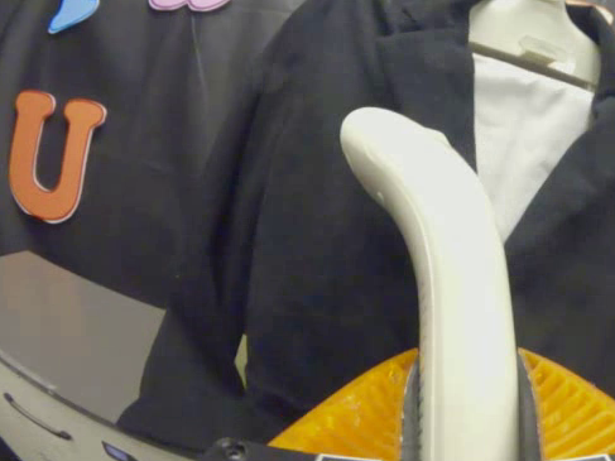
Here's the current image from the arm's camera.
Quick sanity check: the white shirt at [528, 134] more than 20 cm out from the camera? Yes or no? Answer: Yes.
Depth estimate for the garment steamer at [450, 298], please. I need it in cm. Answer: 11.2 cm.
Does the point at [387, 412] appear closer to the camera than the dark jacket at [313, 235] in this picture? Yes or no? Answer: Yes.
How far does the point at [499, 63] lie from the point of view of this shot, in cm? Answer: 25.4 cm.
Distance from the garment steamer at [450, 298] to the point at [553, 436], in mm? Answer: 55 mm.
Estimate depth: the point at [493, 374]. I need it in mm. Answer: 96 mm.
